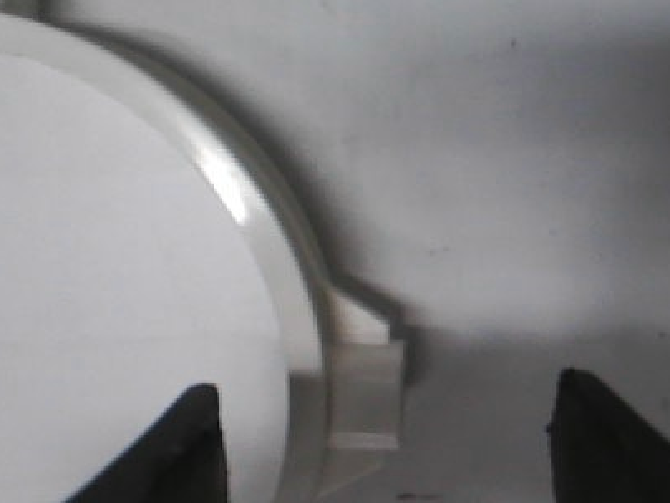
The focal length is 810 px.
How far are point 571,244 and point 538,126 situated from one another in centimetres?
2.2

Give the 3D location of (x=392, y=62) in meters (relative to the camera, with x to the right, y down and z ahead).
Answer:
(0.010, -0.034, 0.145)

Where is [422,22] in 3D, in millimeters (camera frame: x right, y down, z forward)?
(15, -41, 144)

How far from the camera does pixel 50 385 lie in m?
0.16

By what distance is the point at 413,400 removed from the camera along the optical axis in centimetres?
15.3

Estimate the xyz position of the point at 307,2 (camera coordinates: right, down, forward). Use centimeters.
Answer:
(-0.5, -4.5, 14.6)

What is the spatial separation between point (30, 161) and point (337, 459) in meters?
0.08

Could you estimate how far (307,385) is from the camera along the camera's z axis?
0.14m

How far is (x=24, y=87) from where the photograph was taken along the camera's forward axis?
15.5 cm

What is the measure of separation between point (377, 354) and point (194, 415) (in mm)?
45

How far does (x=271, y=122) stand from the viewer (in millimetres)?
149

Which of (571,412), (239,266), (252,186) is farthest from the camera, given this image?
(239,266)

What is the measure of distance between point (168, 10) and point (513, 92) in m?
0.06

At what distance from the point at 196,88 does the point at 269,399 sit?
0.194 ft

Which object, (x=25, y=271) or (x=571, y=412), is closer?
(x=571, y=412)

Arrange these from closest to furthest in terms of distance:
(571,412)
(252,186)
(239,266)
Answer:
(571,412)
(252,186)
(239,266)

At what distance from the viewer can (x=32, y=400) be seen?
0.16m

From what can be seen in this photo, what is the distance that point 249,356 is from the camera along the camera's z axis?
0.16 m

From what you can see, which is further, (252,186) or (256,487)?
(256,487)

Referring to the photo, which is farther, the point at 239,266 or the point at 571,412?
the point at 239,266

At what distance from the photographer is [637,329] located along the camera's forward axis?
0.14 m

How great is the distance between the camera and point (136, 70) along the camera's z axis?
13.3 cm

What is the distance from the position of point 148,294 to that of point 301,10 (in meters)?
0.06
